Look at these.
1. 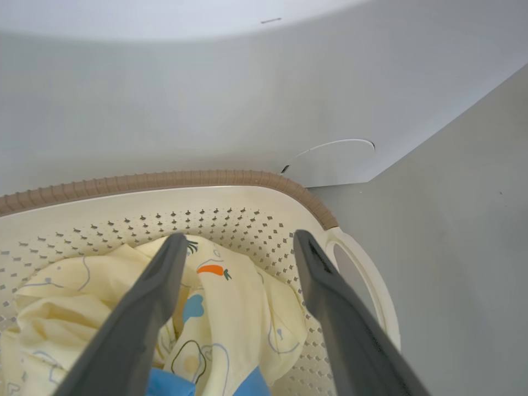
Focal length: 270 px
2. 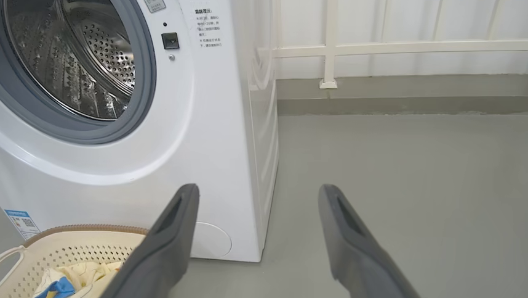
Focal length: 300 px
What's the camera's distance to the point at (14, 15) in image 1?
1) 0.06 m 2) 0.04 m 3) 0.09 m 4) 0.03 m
3)
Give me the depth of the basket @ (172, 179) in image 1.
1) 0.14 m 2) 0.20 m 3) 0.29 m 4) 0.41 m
2)
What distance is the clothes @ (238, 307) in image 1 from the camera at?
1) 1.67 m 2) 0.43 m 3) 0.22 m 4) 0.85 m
3)
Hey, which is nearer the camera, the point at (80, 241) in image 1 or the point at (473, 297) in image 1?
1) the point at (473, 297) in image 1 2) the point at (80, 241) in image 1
2)
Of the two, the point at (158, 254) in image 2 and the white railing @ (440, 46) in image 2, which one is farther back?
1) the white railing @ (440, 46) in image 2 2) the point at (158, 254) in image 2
1)
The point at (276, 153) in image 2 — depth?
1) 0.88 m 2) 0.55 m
1)
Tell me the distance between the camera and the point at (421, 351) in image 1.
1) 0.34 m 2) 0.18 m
1)
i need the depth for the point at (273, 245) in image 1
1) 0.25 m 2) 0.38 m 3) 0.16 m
1)
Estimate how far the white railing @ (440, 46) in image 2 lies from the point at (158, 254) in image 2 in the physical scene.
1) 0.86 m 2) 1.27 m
2)
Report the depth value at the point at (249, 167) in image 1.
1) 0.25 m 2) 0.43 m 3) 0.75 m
1)
